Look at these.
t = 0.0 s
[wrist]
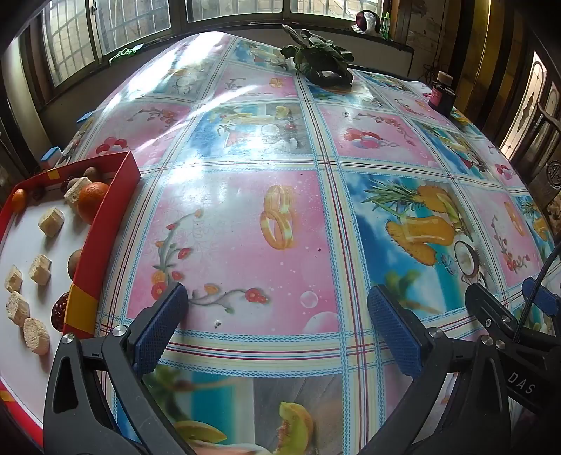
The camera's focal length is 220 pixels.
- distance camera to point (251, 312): 10.9 cm
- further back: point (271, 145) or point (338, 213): point (271, 145)
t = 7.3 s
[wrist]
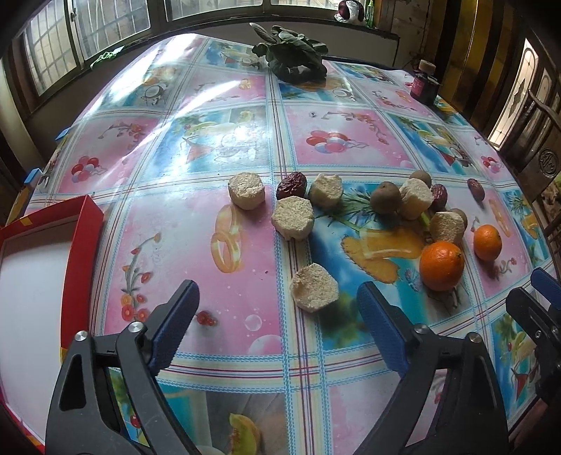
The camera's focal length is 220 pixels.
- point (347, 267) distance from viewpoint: 13.5 cm
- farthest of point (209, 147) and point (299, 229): point (209, 147)
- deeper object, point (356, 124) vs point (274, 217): point (356, 124)
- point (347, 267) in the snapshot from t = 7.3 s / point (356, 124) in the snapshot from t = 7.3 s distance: 18.7 cm
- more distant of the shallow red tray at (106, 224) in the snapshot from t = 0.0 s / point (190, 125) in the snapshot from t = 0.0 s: point (190, 125) in the snapshot from t = 0.0 s
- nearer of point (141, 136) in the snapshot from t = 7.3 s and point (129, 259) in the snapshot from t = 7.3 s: point (129, 259) in the snapshot from t = 7.3 s
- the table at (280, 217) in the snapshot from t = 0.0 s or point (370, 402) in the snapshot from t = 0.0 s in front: point (370, 402) in the snapshot from t = 0.0 s
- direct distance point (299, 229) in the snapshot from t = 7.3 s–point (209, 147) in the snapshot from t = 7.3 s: 13.7 cm
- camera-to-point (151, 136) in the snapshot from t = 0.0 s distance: 21.6 cm
